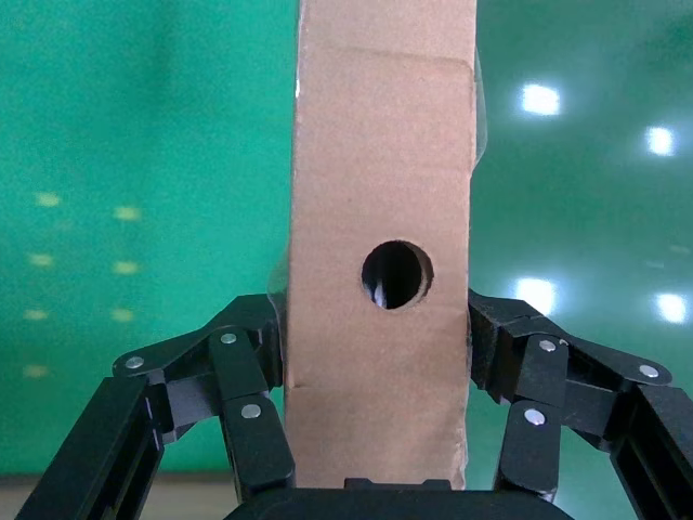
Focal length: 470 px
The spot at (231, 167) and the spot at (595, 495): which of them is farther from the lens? the spot at (595, 495)
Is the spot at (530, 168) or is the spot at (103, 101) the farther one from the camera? the spot at (530, 168)
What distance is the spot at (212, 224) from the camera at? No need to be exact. 56 centimeters
